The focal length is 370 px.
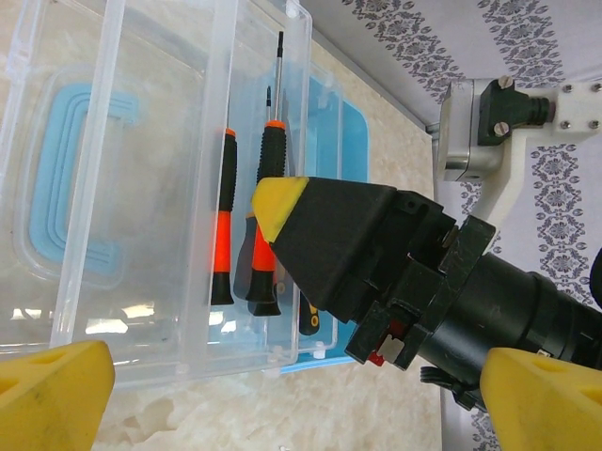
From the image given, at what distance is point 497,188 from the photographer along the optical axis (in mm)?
150

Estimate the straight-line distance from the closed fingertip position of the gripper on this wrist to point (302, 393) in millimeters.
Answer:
342

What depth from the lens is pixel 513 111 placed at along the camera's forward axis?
145 mm

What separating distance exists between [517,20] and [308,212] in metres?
0.538

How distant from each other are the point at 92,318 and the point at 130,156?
0.121m

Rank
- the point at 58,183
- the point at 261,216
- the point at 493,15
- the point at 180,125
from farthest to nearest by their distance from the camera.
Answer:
the point at 493,15
the point at 180,125
the point at 58,183
the point at 261,216

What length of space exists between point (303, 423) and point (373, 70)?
0.544m

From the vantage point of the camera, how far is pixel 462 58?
1.935ft

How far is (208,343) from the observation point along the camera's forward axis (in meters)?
0.180

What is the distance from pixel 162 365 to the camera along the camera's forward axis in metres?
0.164

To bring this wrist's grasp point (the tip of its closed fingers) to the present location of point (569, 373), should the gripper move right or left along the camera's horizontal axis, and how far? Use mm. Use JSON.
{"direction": "right", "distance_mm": 56}

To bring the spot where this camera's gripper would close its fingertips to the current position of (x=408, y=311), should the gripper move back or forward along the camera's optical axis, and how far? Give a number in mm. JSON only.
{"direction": "forward", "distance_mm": 38}

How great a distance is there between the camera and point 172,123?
0.312 meters

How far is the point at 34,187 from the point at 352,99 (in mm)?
430

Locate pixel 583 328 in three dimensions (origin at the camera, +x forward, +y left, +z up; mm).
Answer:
(138, -109, -38)

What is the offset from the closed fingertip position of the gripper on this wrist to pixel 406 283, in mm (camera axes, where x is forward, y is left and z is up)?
(36, -39, 15)

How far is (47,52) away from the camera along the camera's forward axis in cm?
24.4

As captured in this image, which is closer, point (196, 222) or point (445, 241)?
point (445, 241)

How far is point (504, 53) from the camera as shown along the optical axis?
0.572 m

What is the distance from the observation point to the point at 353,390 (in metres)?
0.476

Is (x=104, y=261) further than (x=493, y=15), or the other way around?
(x=493, y=15)

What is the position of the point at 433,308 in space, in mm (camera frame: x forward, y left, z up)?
(127, -48, -28)

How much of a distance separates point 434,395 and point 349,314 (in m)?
0.625

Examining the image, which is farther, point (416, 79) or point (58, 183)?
point (416, 79)

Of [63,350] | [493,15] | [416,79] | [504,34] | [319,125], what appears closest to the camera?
[63,350]

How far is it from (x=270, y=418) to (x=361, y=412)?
17.5 cm

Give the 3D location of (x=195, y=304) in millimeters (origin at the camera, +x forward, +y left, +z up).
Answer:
(180, 48, -37)
